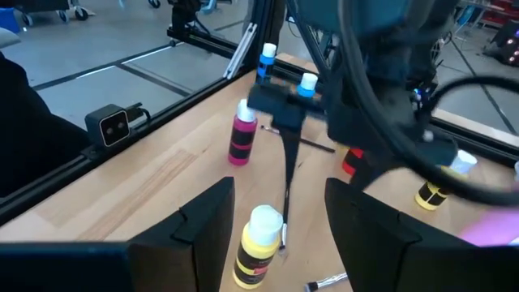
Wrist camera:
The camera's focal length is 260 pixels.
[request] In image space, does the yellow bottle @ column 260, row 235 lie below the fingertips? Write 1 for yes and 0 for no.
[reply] 1.
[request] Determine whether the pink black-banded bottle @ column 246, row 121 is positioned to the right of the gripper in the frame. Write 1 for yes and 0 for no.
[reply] 0
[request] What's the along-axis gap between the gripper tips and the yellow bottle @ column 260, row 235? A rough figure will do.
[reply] 3 inches.
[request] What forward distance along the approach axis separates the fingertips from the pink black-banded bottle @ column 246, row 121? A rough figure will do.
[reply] 10 inches.
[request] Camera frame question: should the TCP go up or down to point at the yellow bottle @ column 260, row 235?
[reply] Down.
